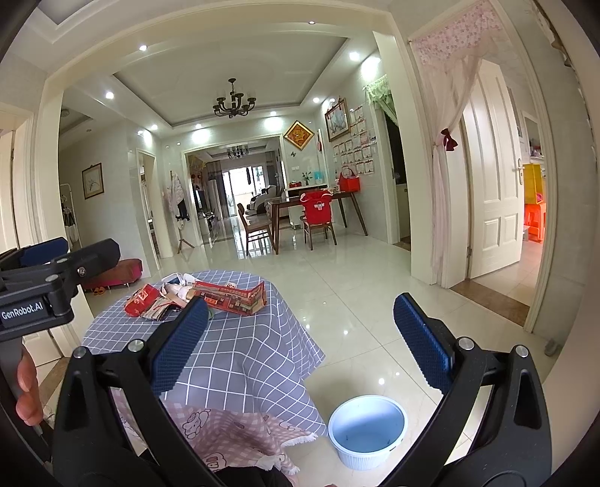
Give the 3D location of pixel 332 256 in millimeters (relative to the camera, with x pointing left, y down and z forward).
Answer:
(-371, 295, 2852)

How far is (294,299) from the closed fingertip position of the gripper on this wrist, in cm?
185.2

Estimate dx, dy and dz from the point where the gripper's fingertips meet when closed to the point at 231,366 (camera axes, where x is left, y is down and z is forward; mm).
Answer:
(107, 165, 165)

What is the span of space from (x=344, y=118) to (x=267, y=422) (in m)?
3.84

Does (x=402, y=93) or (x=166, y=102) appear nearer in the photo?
(x=402, y=93)

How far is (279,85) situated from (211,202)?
299.9 centimetres

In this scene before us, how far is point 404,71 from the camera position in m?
1.34

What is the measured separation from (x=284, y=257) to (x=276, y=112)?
10.134 ft

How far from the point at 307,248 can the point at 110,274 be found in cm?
298.7

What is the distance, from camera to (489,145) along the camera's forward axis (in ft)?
4.36

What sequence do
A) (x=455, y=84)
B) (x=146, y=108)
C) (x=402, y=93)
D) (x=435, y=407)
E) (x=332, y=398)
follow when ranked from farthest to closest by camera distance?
1. (x=146, y=108)
2. (x=402, y=93)
3. (x=455, y=84)
4. (x=332, y=398)
5. (x=435, y=407)

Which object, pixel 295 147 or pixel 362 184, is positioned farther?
pixel 295 147

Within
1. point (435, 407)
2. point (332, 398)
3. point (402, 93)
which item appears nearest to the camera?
point (435, 407)

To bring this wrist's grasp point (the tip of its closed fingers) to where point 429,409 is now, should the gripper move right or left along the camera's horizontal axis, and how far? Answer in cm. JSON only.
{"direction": "right", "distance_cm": 54.2}

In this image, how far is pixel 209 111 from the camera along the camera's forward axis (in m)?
3.76

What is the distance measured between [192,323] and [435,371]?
0.10m

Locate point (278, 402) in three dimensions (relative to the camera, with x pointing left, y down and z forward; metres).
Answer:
(0.047, 0.338, 0.367)

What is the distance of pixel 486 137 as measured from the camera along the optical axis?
51.63 inches

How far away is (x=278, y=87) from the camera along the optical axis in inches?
129.96

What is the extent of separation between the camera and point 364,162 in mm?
3141

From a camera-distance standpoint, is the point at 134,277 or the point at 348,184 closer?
the point at 134,277

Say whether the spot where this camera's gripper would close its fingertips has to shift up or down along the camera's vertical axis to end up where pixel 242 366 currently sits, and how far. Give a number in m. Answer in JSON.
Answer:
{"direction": "down", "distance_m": 0.172}

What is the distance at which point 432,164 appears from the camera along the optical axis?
1.48 m

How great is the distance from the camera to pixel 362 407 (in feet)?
1.96

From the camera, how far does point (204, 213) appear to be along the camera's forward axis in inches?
193.16

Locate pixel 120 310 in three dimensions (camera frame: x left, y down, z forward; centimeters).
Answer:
(50.2, 21.5, 46.7)

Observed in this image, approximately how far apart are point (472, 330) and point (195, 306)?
5.054 feet
